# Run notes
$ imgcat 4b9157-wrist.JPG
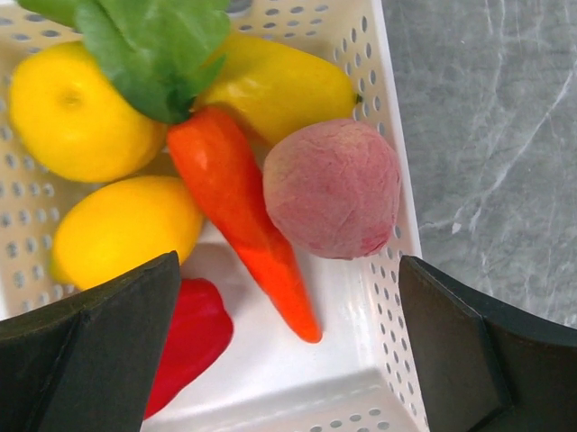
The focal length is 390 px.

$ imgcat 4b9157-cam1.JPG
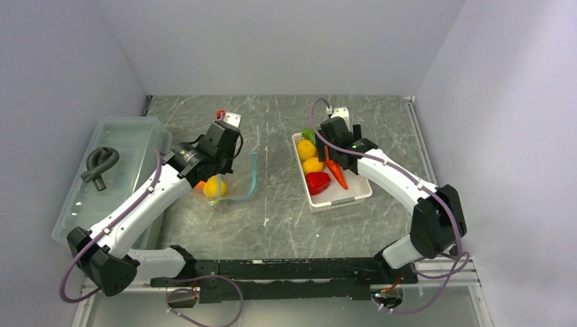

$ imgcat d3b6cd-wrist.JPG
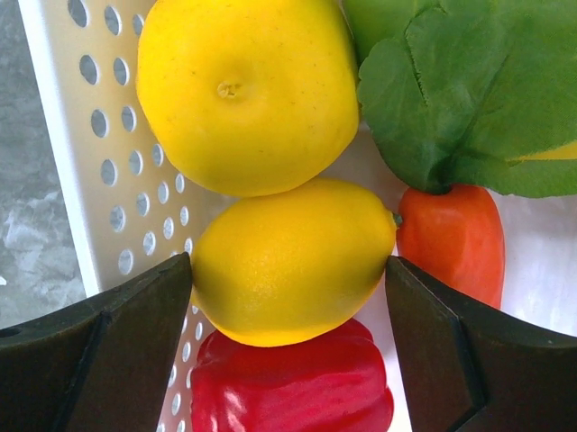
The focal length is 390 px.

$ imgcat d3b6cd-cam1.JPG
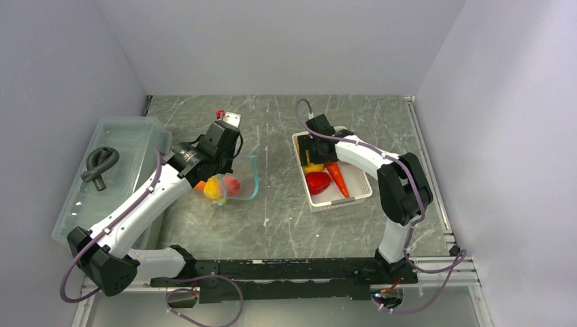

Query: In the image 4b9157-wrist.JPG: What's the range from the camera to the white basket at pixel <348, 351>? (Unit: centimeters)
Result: 29.3
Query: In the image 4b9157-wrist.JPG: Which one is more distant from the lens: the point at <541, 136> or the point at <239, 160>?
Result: point at <541, 136>
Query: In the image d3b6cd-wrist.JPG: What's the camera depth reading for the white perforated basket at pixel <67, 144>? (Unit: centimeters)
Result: 10.5
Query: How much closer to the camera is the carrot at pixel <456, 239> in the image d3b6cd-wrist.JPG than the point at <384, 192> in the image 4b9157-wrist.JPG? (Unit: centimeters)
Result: 4.6
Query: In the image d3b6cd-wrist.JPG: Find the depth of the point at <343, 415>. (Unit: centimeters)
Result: 16.0
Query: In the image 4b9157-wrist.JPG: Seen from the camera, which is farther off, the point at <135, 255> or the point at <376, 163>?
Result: point at <135, 255>
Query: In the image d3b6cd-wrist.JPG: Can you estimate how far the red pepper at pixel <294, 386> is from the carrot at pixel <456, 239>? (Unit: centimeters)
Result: 8.5
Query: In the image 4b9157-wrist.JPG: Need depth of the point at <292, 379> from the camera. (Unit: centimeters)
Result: 28.9
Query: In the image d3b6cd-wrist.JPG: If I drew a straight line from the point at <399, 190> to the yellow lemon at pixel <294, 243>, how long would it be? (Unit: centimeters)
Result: 7.1
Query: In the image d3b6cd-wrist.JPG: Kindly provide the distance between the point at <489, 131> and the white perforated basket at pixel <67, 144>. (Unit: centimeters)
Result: 11.9
